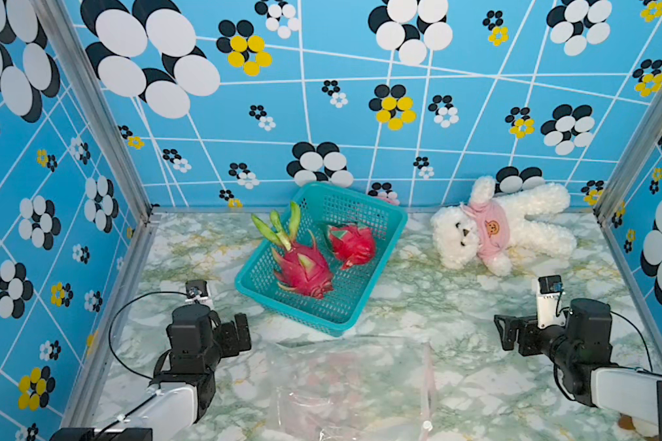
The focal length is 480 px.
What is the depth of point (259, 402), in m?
0.914
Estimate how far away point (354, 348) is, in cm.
97.2
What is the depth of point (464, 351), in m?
0.980
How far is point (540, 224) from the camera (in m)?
1.097
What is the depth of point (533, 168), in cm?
117.5
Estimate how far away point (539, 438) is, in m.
0.870
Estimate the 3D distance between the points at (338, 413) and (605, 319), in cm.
48.3
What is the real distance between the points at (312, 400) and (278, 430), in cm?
11.5
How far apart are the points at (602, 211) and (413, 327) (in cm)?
61.8
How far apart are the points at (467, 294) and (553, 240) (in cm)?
22.4
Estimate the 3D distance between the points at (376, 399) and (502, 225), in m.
0.480
